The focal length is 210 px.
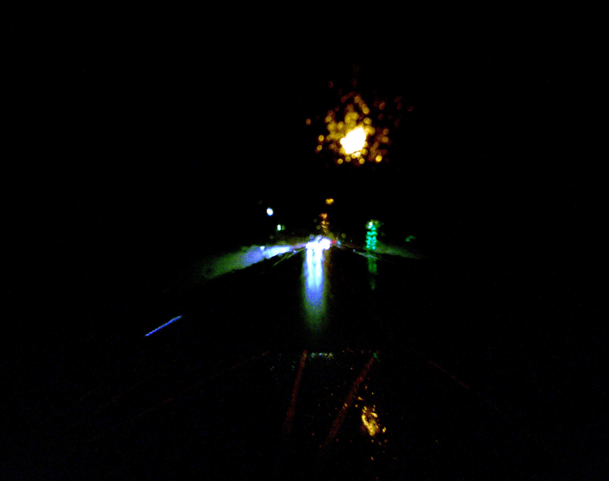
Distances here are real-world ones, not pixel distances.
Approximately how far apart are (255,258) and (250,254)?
38.7 inches

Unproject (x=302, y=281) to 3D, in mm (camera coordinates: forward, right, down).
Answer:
(8731, -141, 1579)

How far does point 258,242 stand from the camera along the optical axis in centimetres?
1565

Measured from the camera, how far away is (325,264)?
1458 cm

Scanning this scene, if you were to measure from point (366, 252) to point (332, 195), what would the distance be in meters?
8.82

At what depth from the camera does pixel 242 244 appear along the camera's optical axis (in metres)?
11.9

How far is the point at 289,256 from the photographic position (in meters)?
21.5

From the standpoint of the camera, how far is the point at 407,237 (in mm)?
14658

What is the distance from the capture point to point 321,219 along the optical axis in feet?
122

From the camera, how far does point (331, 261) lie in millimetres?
15683

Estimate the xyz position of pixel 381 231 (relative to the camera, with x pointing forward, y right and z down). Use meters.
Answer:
(20.82, 7.38, -1.11)

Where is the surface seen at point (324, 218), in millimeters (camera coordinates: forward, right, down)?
(32768, 2831, -3736)

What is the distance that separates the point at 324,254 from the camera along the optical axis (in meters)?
23.1

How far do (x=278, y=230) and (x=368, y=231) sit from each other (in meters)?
10.7

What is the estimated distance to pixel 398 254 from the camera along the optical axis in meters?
16.1

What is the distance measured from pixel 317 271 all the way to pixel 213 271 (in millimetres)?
5148
